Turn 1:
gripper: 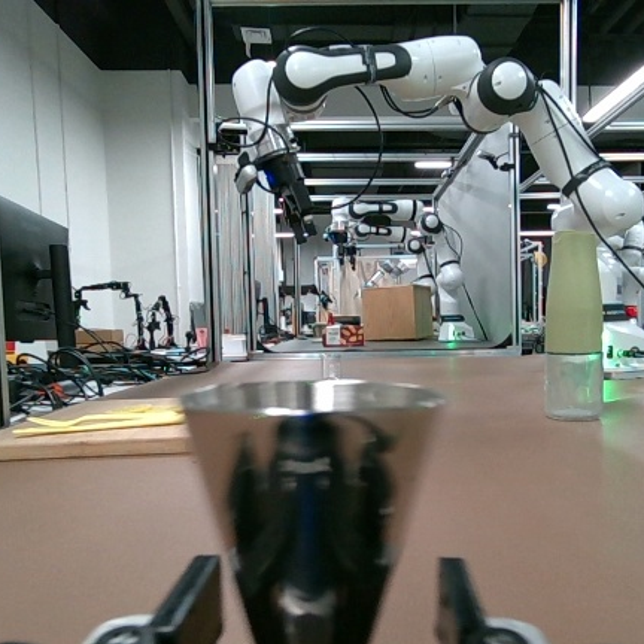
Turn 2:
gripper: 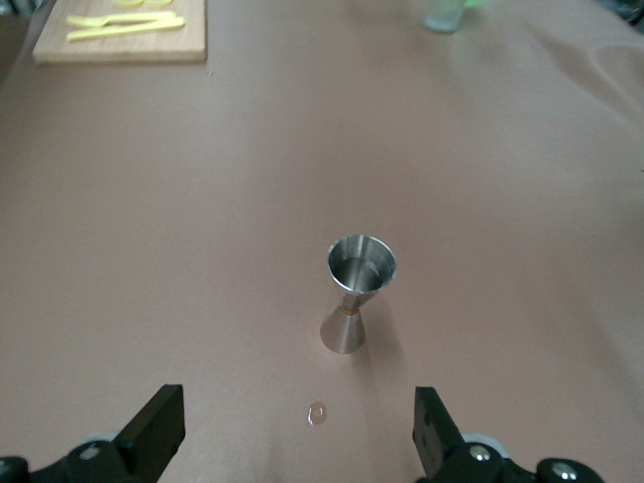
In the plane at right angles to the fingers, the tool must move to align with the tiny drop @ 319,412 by 0.5 cm right and 8.6 cm down.
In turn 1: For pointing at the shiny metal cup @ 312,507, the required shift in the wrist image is up.
